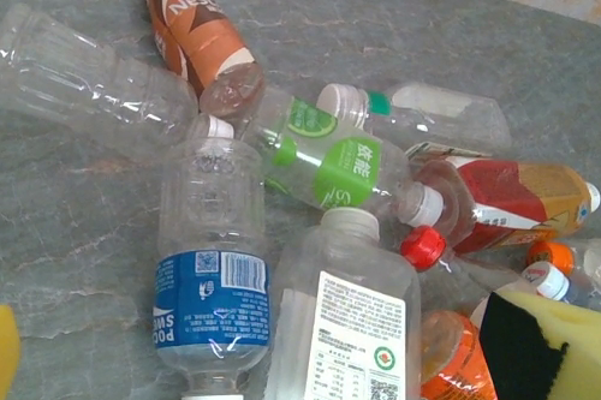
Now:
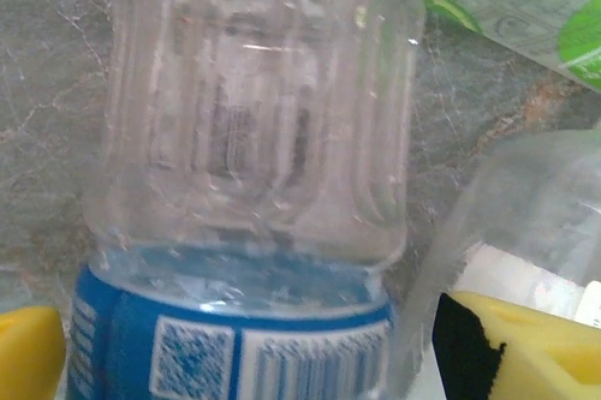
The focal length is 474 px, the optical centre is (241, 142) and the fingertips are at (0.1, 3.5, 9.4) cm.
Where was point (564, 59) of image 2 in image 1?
[319, 202]
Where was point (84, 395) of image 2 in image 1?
[170, 288]
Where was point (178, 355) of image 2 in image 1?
[203, 259]
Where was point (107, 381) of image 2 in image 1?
[180, 278]
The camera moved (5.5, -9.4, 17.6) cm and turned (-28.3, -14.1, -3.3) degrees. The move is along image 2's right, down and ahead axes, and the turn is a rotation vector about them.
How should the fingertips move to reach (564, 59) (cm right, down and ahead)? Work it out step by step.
Match in image 1: (319, 202)
Lens distortion: small
Without the rotation = (319, 202) rotated by (28.3, 14.1, 3.3) degrees = (462, -38)
Parallax in x = 462 − 564 = -102 px
Pixels from centre = 462 − 241 = 221 px
Depth = (focal length × move right − pixels from centre × move ahead) ÷ parallax = (474 × 5.5 − 221 × 17.6) ÷ (-102) = (2607 − 3889.6) ÷ (-102) = -1282.6 ÷ (-102) = 12.6 cm
Right of the camera = (x − centre x) × depth ÷ focal length = (564 − 241) × 12.6 ÷ 474 = 8.6 cm
Down from the camera = (y − centre y) × depth ÷ focal length = (59 − 142) × 12.6 ÷ 474 = -2.2 cm
Offset = (right, down, depth) − fingertips = (8.6, -2.2, 12.6) − (0.1, 3.5, 9.4) = (8.5, -5.7, 3.2) cm
Between the fingers? no
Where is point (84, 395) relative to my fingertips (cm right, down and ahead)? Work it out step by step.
Match in image 1: (170, 288)
Lens distortion: small
Without the rotation = (170, 288) rotated by (28.3, 14.1, 3.3) degrees = (289, 46)
Parallax in y = 46 − 395 = -349 px
Pixels from centre = 46 − 142 = -96 px
Depth = (focal length × move down − pixels from centre × move ahead) ÷ parallax = (474 × (-9.4) − (-96) × 17.6) ÷ (-349) = (-4455.6 − (-1689.6)) ÷ (-349) = -2766 ÷ (-349) = 7.9 cm
Right of the camera = (x − centre x) × depth ÷ focal length = (84 − 241) × 7.9 ÷ 474 = -2.6 cm
Down from the camera = (y − centre y) × depth ÷ focal length = (395 − 142) × 7.9 ÷ 474 = 4.2 cm
Offset = (right, down, depth) − fingertips = (-2.6, 4.2, 7.9) − (0.1, 3.5, 9.4) = (-2.7, 0.7, -1.5) cm
Between the fingers? maybe
